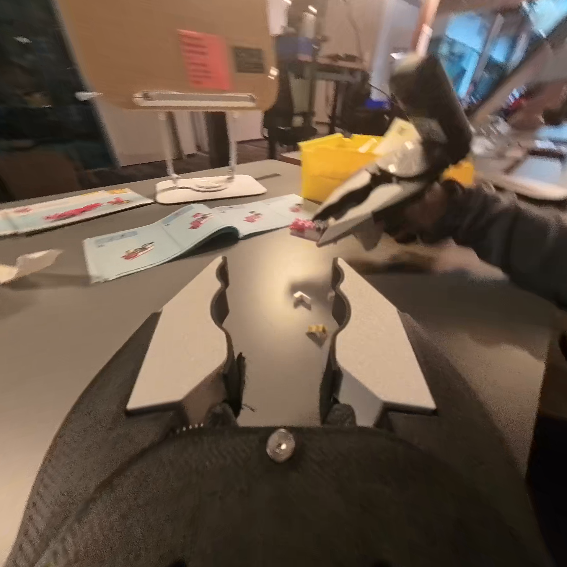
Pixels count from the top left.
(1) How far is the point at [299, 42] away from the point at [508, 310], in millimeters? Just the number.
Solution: 2421
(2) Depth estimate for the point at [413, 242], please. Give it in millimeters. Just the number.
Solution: 360
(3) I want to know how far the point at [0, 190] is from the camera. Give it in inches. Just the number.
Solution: 77.5
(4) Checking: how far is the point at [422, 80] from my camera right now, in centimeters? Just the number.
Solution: 19.9
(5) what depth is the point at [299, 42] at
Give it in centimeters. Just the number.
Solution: 180.1
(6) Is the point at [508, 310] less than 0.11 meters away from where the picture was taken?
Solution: No.
